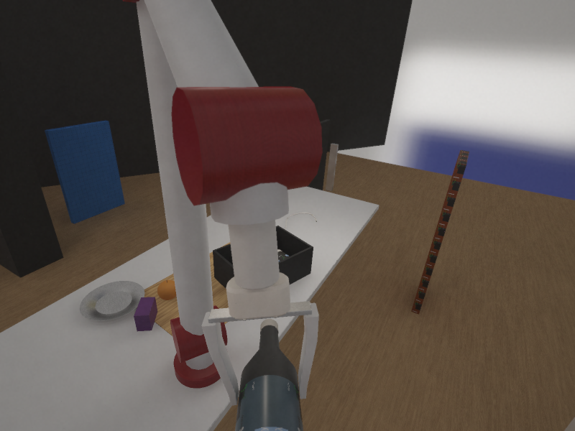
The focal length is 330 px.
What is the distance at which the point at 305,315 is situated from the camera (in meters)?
0.36

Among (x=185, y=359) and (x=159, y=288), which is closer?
(x=185, y=359)

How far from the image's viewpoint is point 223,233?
1473 mm

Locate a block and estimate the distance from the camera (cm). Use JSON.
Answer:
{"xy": [146, 314], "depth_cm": 93.3}

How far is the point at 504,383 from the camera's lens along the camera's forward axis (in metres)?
1.79

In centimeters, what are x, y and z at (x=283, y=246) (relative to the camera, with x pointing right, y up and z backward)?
(-1.6, -12.3, -131.5)

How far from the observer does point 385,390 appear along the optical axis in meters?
1.72

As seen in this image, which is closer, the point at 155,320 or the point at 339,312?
the point at 155,320

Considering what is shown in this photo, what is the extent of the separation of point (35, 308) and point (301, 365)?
240.4cm

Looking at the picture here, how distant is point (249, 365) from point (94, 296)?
2.828ft

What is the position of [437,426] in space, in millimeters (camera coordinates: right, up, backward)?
(720, -1014, -1563)

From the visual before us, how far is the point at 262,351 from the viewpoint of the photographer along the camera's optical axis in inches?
17.59

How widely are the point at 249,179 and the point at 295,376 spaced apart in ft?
0.91

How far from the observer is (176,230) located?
0.63m

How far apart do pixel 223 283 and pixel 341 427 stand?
3.226ft

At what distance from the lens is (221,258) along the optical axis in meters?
1.10

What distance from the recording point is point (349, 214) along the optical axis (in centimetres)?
171.5

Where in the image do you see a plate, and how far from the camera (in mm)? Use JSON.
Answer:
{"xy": [111, 300], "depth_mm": 1054}

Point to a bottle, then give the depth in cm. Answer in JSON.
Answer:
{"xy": [269, 388], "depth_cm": 37.4}

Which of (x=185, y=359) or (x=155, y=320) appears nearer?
(x=185, y=359)
